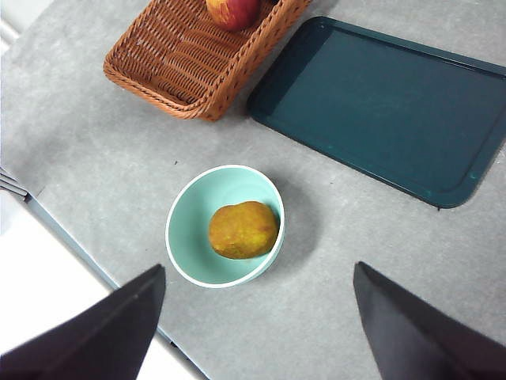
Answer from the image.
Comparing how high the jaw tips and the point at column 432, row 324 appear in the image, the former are higher.
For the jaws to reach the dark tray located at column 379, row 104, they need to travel 0.131 meters right, 0.017 meters up and 0.293 meters forward.
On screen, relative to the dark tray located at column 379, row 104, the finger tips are lower.
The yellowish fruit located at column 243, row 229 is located 0.214 meters from the end effector's fingertips.
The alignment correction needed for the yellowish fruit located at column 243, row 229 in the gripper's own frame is 0.016 meters left and 0.086 meters down.
